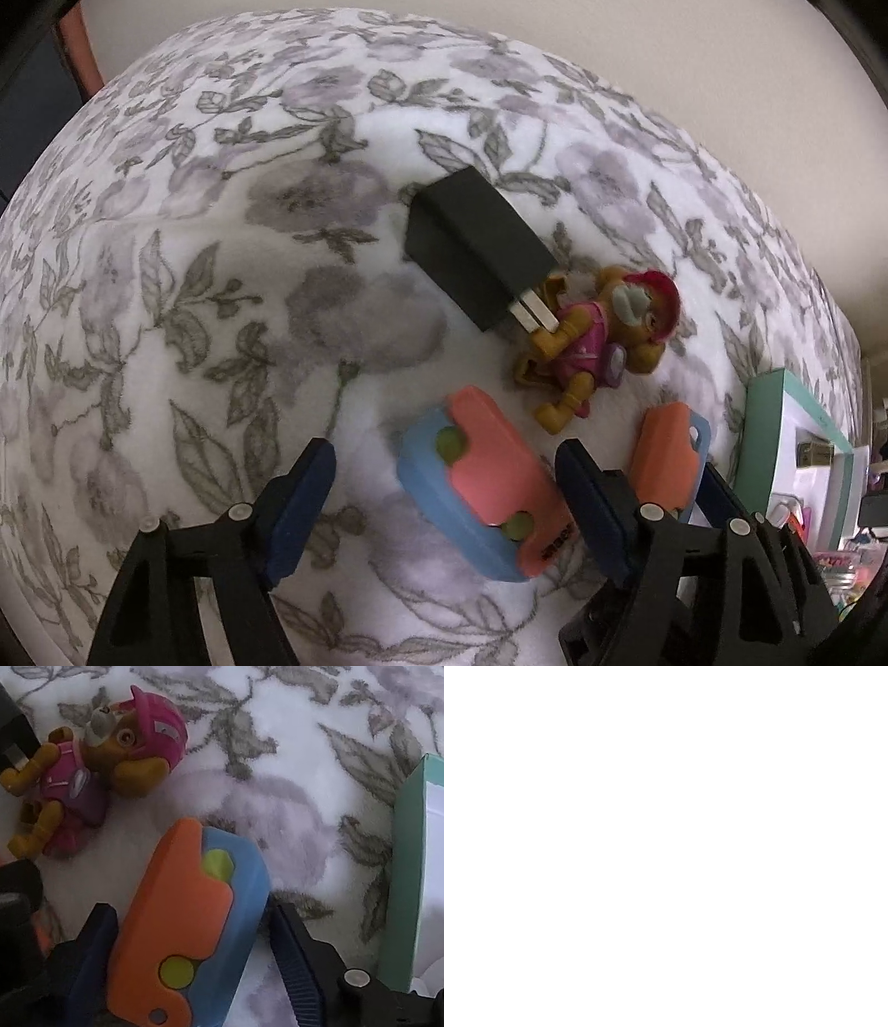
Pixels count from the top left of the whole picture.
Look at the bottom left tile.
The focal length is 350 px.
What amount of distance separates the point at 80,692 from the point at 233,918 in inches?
5.75

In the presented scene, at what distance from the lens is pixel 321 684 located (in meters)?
0.17

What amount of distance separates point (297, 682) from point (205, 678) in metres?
0.05

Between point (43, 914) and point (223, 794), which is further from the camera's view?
point (223, 794)

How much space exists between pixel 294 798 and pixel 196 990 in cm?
8.7

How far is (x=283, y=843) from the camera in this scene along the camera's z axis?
0.14 metres

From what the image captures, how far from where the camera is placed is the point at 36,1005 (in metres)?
0.06

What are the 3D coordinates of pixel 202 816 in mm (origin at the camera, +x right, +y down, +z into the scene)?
(-8, -12, 140)

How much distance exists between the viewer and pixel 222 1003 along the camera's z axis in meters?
0.10

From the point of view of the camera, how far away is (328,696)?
0.556 ft

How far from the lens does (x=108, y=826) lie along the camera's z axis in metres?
0.14

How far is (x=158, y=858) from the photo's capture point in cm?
11.2

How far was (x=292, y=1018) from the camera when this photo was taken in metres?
0.11

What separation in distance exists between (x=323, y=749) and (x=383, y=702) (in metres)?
0.06

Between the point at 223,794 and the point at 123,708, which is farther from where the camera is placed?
the point at 223,794

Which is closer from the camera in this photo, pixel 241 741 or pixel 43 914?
pixel 43 914

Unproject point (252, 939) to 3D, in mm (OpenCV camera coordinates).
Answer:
(10, 29, 109)
